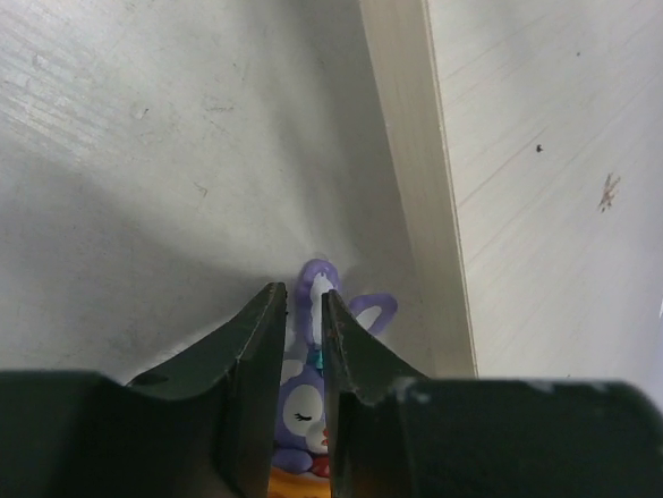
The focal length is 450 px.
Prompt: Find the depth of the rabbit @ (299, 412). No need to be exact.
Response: 15 centimeters

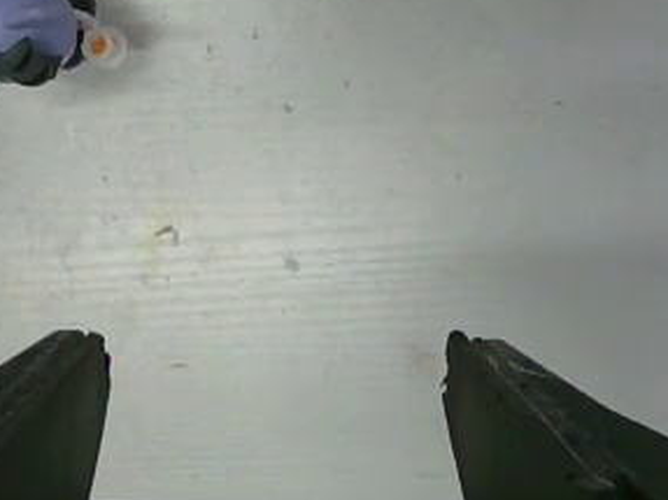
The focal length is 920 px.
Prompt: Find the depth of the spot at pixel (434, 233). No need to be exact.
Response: 31 centimeters

